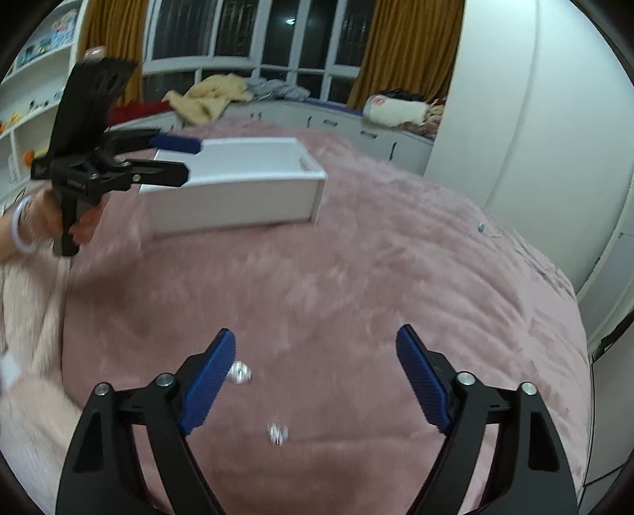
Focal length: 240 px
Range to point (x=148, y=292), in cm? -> roughly 27.0 cm
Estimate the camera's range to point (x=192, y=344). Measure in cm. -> roughly 24.0 cm
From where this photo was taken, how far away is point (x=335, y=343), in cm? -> roughly 27.2 cm
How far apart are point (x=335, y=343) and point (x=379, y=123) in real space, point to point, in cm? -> roughly 166.1 cm
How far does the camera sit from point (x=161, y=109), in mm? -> roughly 1132 mm
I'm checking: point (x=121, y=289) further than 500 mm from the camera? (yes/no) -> no
